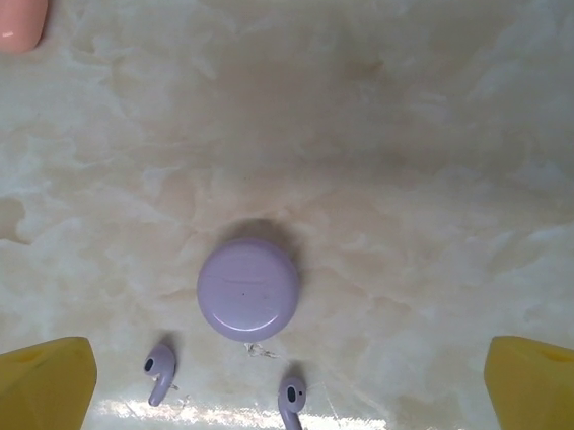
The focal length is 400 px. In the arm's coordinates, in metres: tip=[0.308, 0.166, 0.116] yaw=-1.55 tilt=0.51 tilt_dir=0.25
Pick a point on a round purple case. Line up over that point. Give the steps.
Round purple case: pixel (248, 289)
Going straight down, the gripper lands at: (316, 285)
Offset right in the image ≈ -0.030 m
Offset up in the image ≈ 0.001 m
Image right, in the arm's axes = (cos(yaw), sin(yaw)) = (cos(-1.55), sin(-1.55)) = (0.021, -1.000)
Image up, in the arm's axes = (-sin(yaw), cos(yaw)) = (1.000, 0.021)
Move = offset right · image right + offset up · image up = -0.030 · (0.021, -1.000) + 0.001 · (1.000, 0.021) = (0.000, 0.030) m
Goal = tip + move = (0.308, 0.166) + (0.000, 0.030) = (0.308, 0.196) m
Length of the move = √(0.000² + 0.030²) = 0.030 m
Already lined up (within 0.02 m)? 0.030 ≥ 0.02, so no
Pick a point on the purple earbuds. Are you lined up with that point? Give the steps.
Purple earbuds: pixel (158, 369)
Going straight down, the gripper lands at: (316, 285)
Offset right in the image ≈ -0.077 m
Offset up in the image ≈ -0.041 m
Image right, in the arm's axes = (cos(yaw), sin(yaw)) = (cos(-1.55), sin(-1.55)) = (0.021, -1.000)
Image up, in the arm's axes = (-sin(yaw), cos(yaw)) = (1.000, 0.021)
Move = offset right · image right + offset up · image up = -0.077 · (0.021, -1.000) + (-0.041) · (1.000, 0.021) = (-0.043, 0.076) m
Goal = tip + move = (0.308, 0.166) + (-0.043, 0.076) = (0.265, 0.242) m
Length of the move = √((-0.043)² + 0.076²) = 0.087 m
Lined up (within 0.02 m)? 0.087 ≥ 0.02, so no
